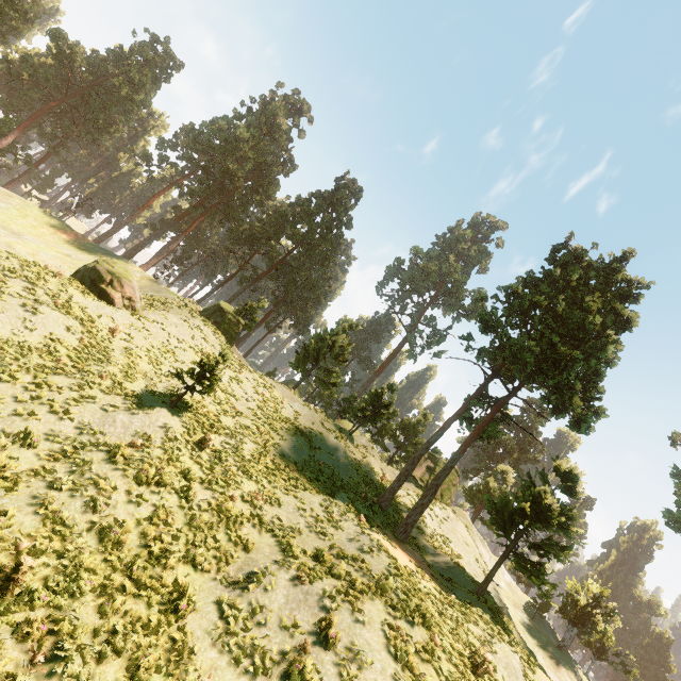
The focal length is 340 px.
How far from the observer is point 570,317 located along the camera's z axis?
23.2 meters

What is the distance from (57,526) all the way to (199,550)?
11.9ft

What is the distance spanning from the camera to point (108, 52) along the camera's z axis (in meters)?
53.2

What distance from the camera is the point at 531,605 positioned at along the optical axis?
35438mm

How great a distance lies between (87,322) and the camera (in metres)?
18.3

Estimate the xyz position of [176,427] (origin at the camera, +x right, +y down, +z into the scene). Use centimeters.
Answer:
(-717, 378, 1485)

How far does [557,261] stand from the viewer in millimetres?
25812

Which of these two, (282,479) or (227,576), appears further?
(282,479)

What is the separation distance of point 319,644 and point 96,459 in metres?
8.97

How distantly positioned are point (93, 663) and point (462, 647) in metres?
11.9

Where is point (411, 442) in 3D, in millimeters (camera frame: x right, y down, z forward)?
(9332, 13402, 44906)

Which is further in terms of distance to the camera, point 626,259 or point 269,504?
point 626,259

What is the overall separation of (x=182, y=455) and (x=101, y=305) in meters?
12.6

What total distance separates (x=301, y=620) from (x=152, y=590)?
13.2 feet

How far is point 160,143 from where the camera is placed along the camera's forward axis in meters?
58.4

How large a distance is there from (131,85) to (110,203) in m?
28.4

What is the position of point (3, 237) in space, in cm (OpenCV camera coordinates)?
(-3055, -932, 3089)

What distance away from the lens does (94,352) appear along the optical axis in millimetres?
17094

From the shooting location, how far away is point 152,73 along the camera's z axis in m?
56.2

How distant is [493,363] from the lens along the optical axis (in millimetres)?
27281

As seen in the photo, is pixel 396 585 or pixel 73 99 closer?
pixel 396 585

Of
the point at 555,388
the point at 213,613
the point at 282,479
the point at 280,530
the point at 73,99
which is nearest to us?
the point at 213,613

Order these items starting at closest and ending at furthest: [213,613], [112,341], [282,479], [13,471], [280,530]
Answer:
1. [213,613]
2. [13,471]
3. [280,530]
4. [282,479]
5. [112,341]
